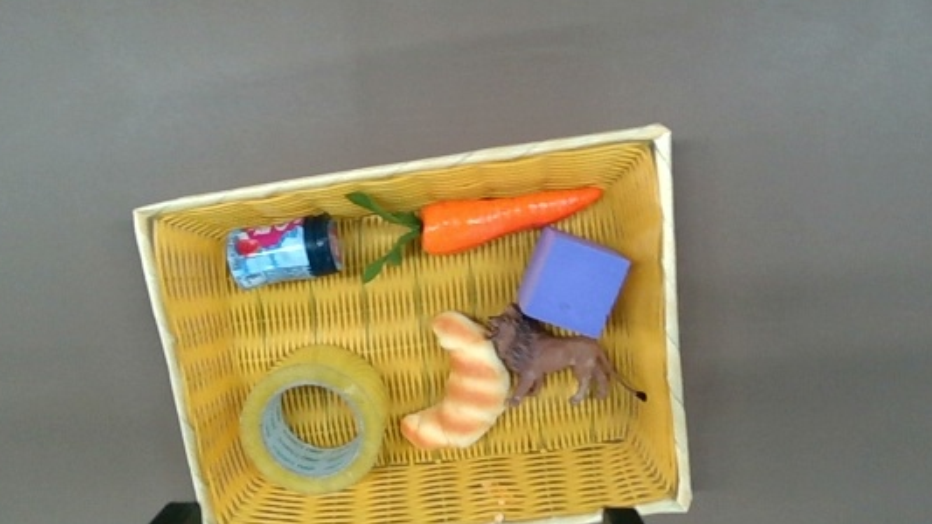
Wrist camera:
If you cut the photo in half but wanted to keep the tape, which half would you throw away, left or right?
right
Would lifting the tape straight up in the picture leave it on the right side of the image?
no
